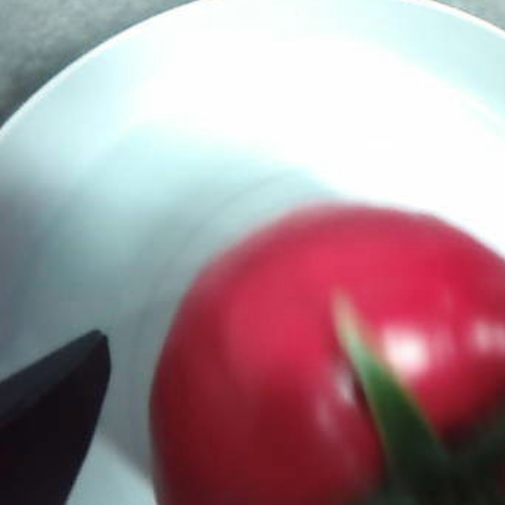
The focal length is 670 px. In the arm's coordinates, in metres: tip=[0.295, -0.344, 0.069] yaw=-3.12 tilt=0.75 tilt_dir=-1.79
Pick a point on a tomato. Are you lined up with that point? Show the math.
Tomato: pixel (356, 418)
Spot straight below the gripper: (359, 344)
Offset right in the picture ~ -0.007 m
Offset up in the picture ~ -0.014 m
Picture right, in the arm's axes = (cos(yaw), sin(yaw)) = (cos(-3.12), sin(-3.12)) = (-1.000, -0.022)
Picture up, in the arm's axes = (-sin(yaw), cos(yaw)) = (0.022, -1.000)
Move = offset right * picture right + offset up * picture up = -0.007 * (-1.000, -0.022) + (-0.014) * (0.022, -1.000) = (0.007, 0.014) m
New position = tip + move = (0.295, -0.344) + (0.007, 0.014) = (0.302, -0.330) m
Distance to move = sqrt(0.007**2 + 0.014**2) = 0.016 m
Lined up (within 0.02 m)? 0.016 < 0.02, so yes
